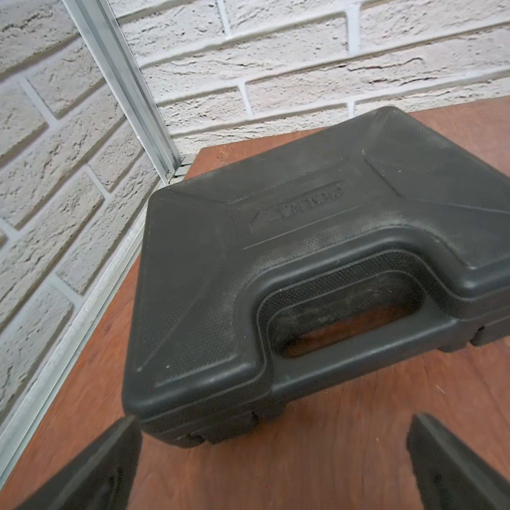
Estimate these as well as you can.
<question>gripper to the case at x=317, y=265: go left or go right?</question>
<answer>Right, judging by the image.</answer>
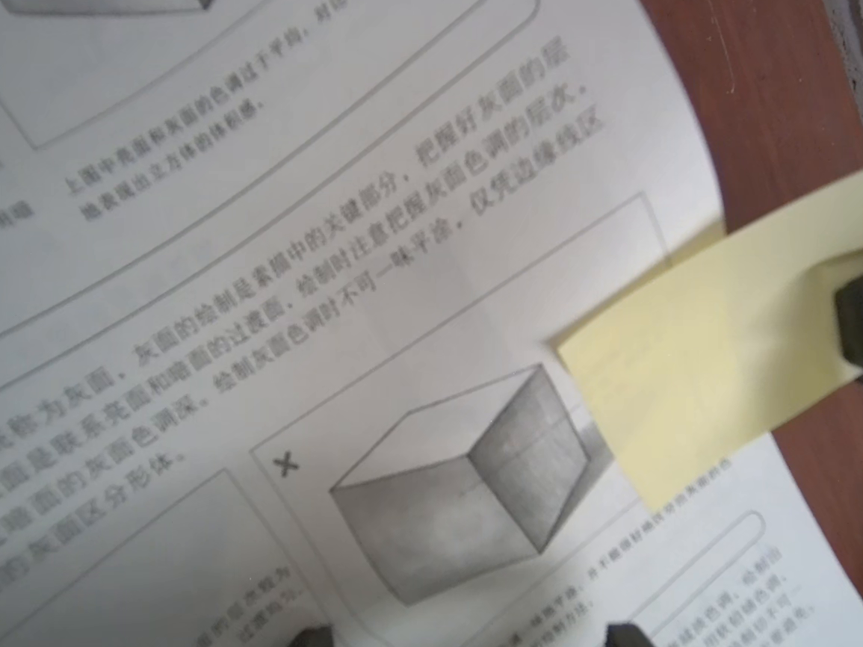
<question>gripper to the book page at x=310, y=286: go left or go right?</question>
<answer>Left, judging by the image.</answer>
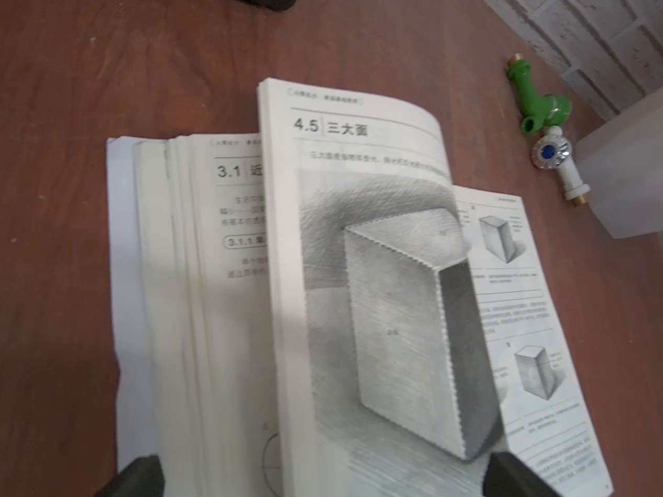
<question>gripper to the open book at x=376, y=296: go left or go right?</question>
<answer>Right, judging by the image.</answer>
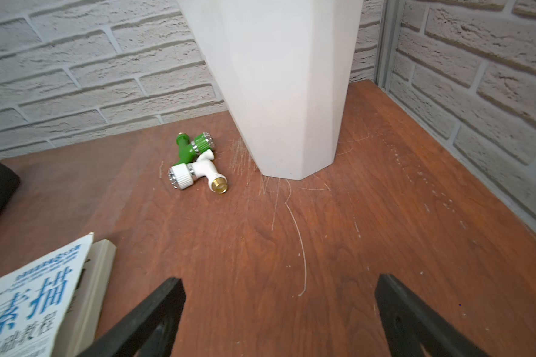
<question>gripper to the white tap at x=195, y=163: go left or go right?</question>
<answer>Left, judging by the image.</answer>
